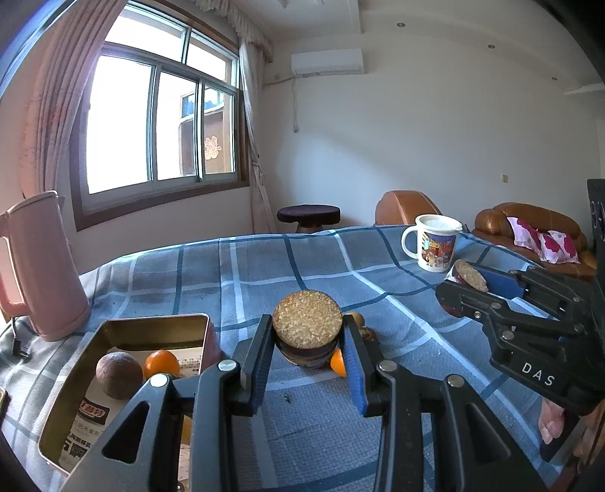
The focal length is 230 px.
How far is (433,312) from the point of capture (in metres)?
0.281

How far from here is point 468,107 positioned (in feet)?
5.489

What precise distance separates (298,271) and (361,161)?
7.390 ft

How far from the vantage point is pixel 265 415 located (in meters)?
0.158

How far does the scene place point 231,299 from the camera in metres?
0.327

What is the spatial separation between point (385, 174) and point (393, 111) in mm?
734

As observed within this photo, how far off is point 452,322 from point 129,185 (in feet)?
4.937

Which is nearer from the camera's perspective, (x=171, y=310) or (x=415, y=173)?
(x=171, y=310)

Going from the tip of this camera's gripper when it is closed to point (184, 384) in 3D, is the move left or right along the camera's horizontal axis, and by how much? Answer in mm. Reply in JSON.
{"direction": "left", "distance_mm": 43}

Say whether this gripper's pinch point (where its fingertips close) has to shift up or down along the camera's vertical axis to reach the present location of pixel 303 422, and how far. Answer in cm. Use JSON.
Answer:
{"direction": "down", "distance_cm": 9.3}

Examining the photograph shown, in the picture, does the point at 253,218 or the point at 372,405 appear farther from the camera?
the point at 253,218

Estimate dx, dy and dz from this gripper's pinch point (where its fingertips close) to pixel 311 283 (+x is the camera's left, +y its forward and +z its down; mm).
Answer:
(-12, 247, 2)

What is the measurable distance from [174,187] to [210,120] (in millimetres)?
858

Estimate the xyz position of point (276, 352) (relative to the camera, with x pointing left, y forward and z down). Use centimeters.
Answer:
(3.0, 23.2, 9.6)

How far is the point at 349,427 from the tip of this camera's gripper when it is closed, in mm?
103

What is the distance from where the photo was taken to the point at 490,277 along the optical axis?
0.435 feet

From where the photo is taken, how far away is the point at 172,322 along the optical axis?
21.6cm

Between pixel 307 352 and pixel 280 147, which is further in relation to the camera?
pixel 280 147

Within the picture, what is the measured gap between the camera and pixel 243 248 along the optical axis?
0.418 metres

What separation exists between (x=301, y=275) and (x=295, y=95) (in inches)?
101.47

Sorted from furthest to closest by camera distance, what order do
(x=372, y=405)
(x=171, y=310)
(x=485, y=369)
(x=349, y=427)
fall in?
(x=171, y=310), (x=485, y=369), (x=349, y=427), (x=372, y=405)

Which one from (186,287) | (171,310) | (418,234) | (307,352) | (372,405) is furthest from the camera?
(418,234)

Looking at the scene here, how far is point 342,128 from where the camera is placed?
2188 mm

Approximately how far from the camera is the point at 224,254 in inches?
15.94

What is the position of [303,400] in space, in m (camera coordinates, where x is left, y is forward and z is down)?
(0.001, 0.173, 0.120)

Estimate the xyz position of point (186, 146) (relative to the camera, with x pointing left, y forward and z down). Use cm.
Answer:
(92.8, 150.5, -90.4)

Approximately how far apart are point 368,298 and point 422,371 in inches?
5.94
